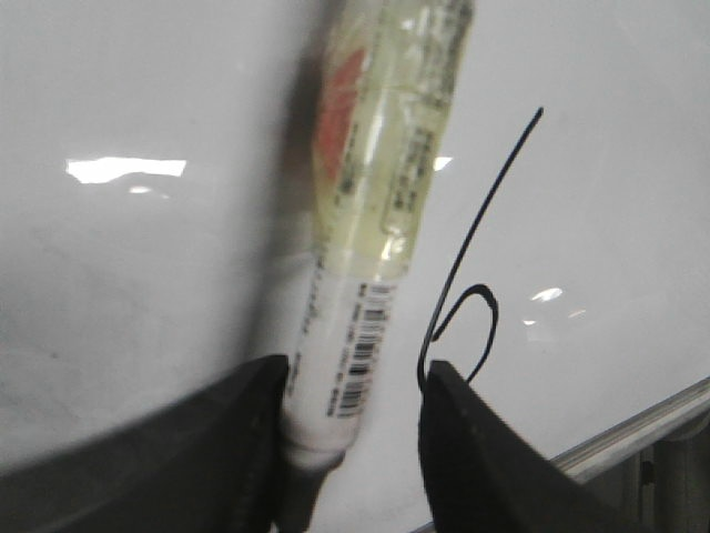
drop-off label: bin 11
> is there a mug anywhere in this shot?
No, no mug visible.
> nearer the camera? the marker near (372, 212) or pixel (401, 359)
marker near (372, 212)
> How far is the marker near (372, 212) located from pixel (430, 403), in cm? Number only.
4.8
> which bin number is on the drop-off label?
Bin 11
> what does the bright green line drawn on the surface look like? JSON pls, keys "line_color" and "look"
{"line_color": "black, not green", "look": "a slanted stroke with a curved hump, a bit like a letter h"}
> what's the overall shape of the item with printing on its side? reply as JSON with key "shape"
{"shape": "long cylinder"}
